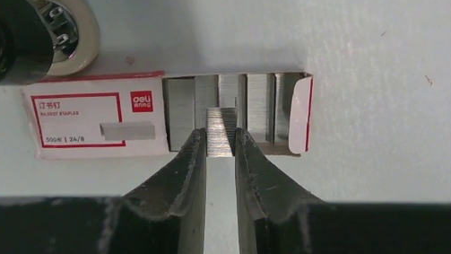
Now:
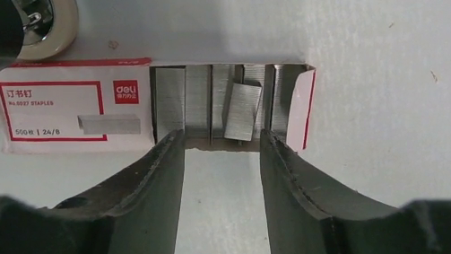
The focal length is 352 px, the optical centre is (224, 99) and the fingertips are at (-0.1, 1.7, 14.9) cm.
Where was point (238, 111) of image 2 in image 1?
[242, 117]
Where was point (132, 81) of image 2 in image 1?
[147, 91]
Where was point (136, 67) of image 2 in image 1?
[150, 79]
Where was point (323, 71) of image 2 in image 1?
[322, 78]
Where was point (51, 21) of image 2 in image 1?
[76, 41]
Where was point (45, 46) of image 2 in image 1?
[71, 63]
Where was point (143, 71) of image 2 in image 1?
[157, 82]
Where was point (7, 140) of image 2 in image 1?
[39, 147]
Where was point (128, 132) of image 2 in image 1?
[144, 138]
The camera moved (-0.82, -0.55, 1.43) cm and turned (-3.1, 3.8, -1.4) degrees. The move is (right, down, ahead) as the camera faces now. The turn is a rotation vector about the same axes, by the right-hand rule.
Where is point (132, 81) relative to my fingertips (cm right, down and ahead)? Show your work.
Same point in image 1: (147, 91)
Lens distortion: small, but the point shifts too little to triangulate reliably
Estimated depth ≈ 14.1 cm
Right of the camera = (x - centre x) · depth / focal length = (132 - 224) · 14.1 / 352 = -3.7 cm
Down from the camera = (y - centre y) · depth / focal length = (81 - 99) · 14.1 / 352 = -0.7 cm
From the fingertips = (right, down, depth) - fingertips = (-3.7, -0.7, 14.1) - (-0.1, 1.7, 14.9) = (-3.6, -2.4, -0.8) cm
Is that point where the fingertips would close? no
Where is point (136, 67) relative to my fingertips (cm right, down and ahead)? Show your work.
Same point in image 1: (150, 79)
Lens distortion: small
Without the rotation = (150, 79) rotated by (3.1, -3.8, 1.4) degrees = (126, 57)
Disparity in x = 126 - 136 = -10 px
Pixels from centre = 126 - 224 = -98 px
Depth = (focal length · move right - pixels from centre · move ahead) / disparity = (352 · (-0.82) - (-98) · 1.43) / (-10) = (-288.64 - (-140.14)) / (-10) = -148.5 / (-10) = 14.8 cm
Right of the camera = (x - centre x) · depth / focal length = (136 - 224) · 14.8 / 352 = -3.7 cm
Down from the camera = (y - centre y) · depth / focal length = (67 - 99) · 14.8 / 352 = -1.3 cm
From the fingertips = (right, down, depth) - fingertips = (-3.7, -1.3, 14.8) - (-0.1, 1.7, 14.9) = (-3.6, -3.0, -0.1) cm
Is that point where the fingertips would close? no
